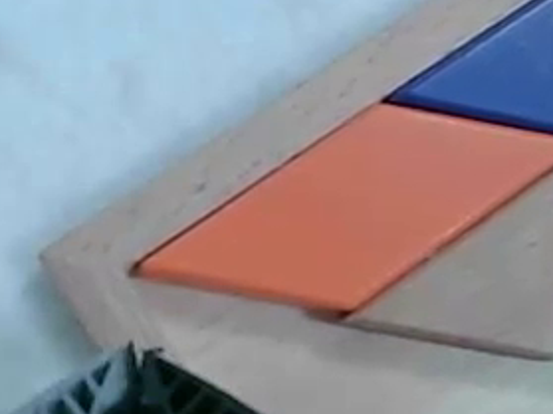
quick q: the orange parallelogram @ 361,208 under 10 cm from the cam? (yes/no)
No.
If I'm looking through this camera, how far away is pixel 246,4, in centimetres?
About 15.8 cm.
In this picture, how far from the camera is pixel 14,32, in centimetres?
About 15.1 cm.
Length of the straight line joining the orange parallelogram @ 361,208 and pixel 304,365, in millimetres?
About 27 mm.
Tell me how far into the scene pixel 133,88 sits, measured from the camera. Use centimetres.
About 15.3 cm.
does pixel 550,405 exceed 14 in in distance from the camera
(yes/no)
No.
